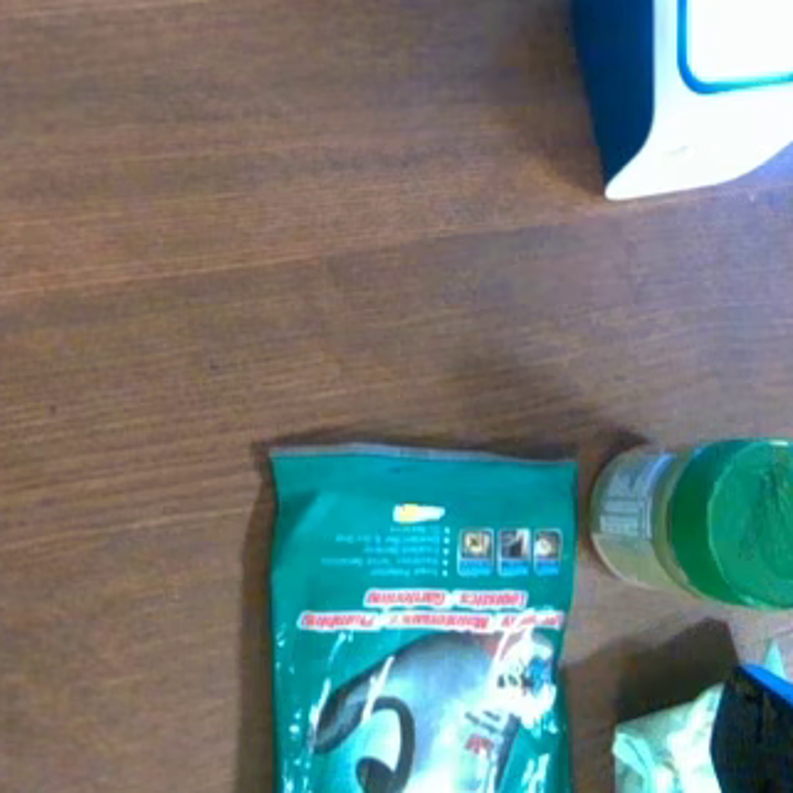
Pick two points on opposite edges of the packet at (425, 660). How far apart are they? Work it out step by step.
Real size ≈ 12.4 cm
Endpoints: (275, 660), (557, 660)
Apparent size = 557 - 275 = 282 px
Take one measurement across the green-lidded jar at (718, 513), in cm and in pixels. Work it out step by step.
Real size ≈ 6.0 cm
Endpoints: (718, 443), (718, 599)
Apparent size = 599 - 443 = 156 px
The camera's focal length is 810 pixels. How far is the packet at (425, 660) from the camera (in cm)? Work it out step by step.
Depth = focal length · real size / apparent size = 810 · 12.4 / 282 = 35.6 cm
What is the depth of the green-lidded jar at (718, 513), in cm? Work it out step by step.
Depth = focal length · real size / apparent size = 810 · 6.0 / 156 = 31.2 cm
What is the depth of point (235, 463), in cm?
34.2
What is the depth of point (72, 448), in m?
0.327
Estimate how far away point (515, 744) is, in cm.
34.7
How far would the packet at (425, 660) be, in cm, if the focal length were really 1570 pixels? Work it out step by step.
Depth = focal length · real size / apparent size = 1570 · 12.4 / 282 = 69.0 cm
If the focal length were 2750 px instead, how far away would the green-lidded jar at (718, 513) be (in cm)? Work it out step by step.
Depth = focal length · real size / apparent size = 2750 · 6.0 / 156 = 105.8 cm
